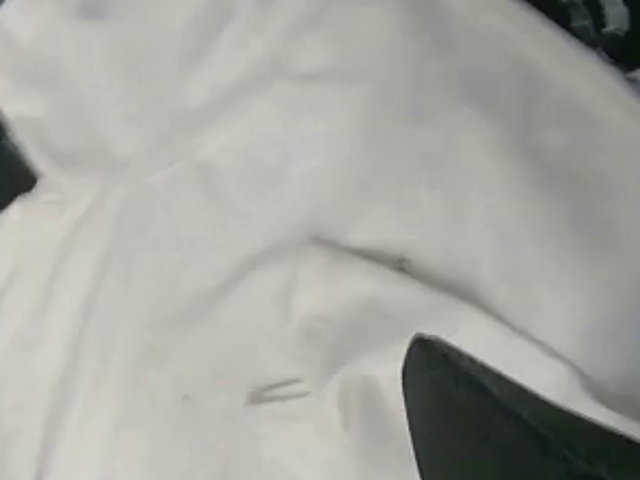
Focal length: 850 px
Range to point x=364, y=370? ~374 mm
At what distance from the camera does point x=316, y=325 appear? ~382 mm
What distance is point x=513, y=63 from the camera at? ~336 mm
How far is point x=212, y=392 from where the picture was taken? ~414 mm
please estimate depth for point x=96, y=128 ~423 mm
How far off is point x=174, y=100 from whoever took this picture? ~402 mm
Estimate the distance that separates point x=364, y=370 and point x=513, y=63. ~140 mm
